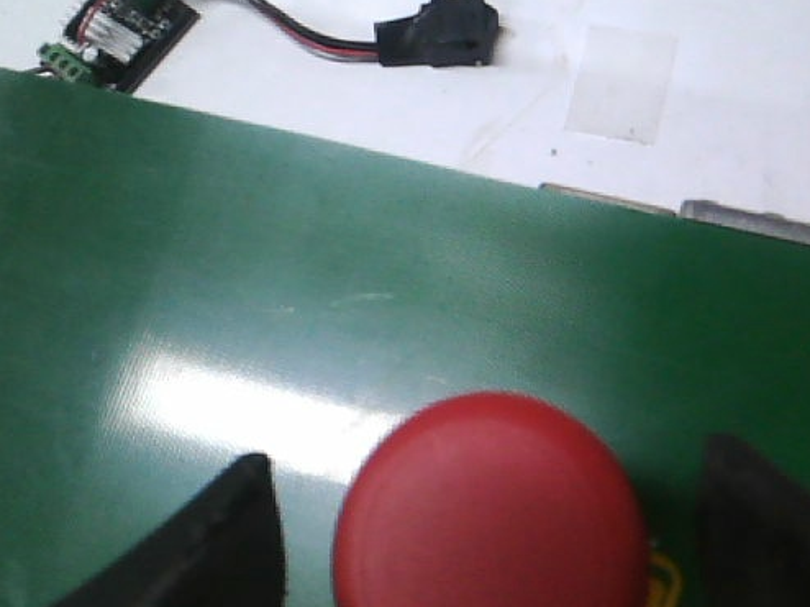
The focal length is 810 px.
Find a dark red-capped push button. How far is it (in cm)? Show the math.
Pixel: (491, 552)
Endpoints: (335, 545), (646, 545)
Size in pixels = 646 - 335 = 311 px
Physical size ≈ 3.9 cm
Depth = focal length · physical size / size in pixels = 810 · 3.9 / 311 = 10.2 cm
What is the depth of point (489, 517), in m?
0.10
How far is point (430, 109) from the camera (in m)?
0.28
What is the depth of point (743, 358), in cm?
17.1
